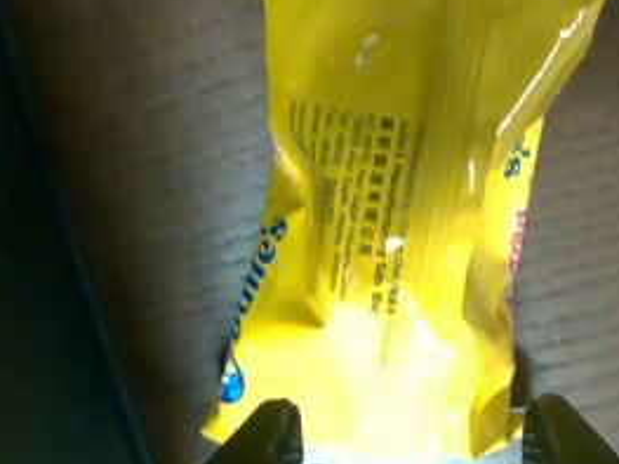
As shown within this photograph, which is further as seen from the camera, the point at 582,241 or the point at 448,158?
the point at 582,241

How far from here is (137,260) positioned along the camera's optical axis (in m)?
0.161

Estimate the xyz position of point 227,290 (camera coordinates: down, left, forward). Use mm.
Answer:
(12, 16, 160)

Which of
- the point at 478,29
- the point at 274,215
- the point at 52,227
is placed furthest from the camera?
the point at 52,227

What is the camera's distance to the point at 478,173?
4.55 inches

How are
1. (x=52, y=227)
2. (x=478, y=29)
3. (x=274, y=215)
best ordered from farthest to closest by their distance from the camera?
1. (x=52, y=227)
2. (x=274, y=215)
3. (x=478, y=29)

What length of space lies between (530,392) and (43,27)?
12.0cm

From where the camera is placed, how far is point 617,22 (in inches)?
5.19

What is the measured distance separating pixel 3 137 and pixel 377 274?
0.072 meters

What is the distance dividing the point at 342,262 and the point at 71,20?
0.232 ft

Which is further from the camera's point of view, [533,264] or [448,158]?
[533,264]

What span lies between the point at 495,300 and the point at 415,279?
17 millimetres

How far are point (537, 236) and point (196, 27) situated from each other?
0.251 ft

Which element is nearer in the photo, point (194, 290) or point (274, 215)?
point (274, 215)

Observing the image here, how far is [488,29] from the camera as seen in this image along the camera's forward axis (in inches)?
4.26

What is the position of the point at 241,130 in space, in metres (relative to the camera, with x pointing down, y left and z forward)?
(-0.020, 0.013, 0.149)

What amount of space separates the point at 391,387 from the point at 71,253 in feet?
0.233

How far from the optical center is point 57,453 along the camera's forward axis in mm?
144

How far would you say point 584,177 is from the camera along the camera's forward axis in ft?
0.465

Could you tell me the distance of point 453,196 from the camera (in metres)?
0.117

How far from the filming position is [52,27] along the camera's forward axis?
147 mm

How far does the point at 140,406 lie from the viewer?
171mm

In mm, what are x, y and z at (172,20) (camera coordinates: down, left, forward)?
(-40, 25, 144)
